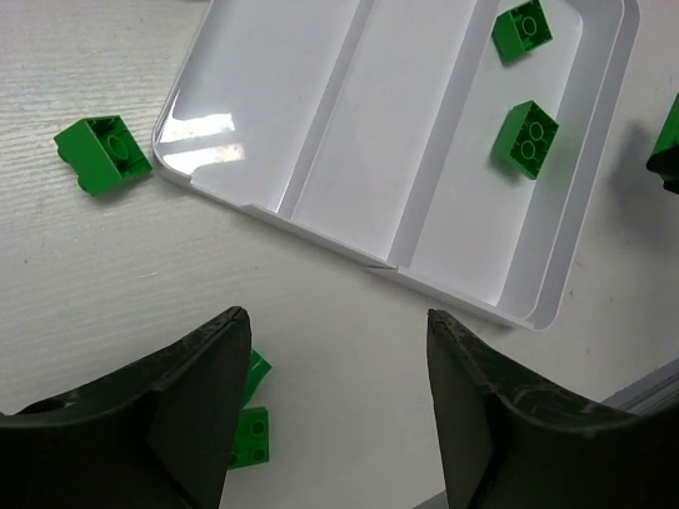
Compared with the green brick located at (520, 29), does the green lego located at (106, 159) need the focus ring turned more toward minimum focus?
Yes.
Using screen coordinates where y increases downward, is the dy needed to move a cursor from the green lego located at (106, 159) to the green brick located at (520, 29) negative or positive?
Negative.
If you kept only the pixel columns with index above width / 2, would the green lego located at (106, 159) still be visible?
No.
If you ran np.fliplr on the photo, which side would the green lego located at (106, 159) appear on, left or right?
Right.
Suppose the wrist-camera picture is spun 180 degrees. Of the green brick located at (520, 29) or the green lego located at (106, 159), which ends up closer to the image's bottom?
The green brick.
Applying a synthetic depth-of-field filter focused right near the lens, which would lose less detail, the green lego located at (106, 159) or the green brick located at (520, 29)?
The green lego.
